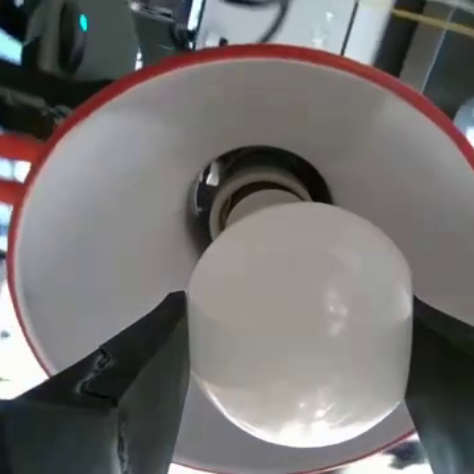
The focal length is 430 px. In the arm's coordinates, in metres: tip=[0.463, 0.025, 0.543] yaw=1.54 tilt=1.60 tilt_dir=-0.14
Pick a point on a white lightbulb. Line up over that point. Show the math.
White lightbulb: pixel (298, 316)
Going straight down, the gripper lands: left of the picture
Offset right in the picture ≈ 0.010 m
Offset up in the picture ≈ 0.014 m
Picture right, in the arm's axes = (cos(yaw), sin(yaw)) = (cos(1.54), sin(1.54)) = (0.031, 1.000)
Picture up, in the arm's axes = (-sin(yaw), cos(yaw)) = (-1.000, 0.031)
Move = offset right · picture right + offset up · picture up = 0.010 · (0.031, 1.000) + 0.014 · (-1.000, 0.031) = (-0.014, 0.010) m
Goal = tip + move = (0.463, 0.025) + (-0.014, 0.010) = (0.449, 0.035) m
Length of the move = √((-0.014)² + 0.010²) = 0.017 m
Lined up already (within 0.02 m)? 0.017 < 0.02, so yes
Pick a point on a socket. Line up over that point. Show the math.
Socket: pixel (248, 191)
Going straight down, the gripper lands: left of the picture
Offset right in the picture ≈ 0.013 m
Offset up in the picture ≈ -0.039 m
Picture right, in the arm's axes = (cos(yaw), sin(yaw)) = (cos(1.54), sin(1.54)) = (0.031, 1.000)
Picture up, in the arm's axes = (-sin(yaw), cos(yaw)) = (-1.000, 0.031)
Move = offset right · picture right + offset up · picture up = 0.013 · (0.031, 1.000) + (-0.039) · (-1.000, 0.031) = (0.039, 0.012) m
Goal = tip + move = (0.463, 0.025) + (0.039, 0.012) = (0.502, 0.037) m
Length of the move = √(0.039² + 0.012²) = 0.041 m
Lined up already (within 0.02 m)? 0.041 ≥ 0.02, so no
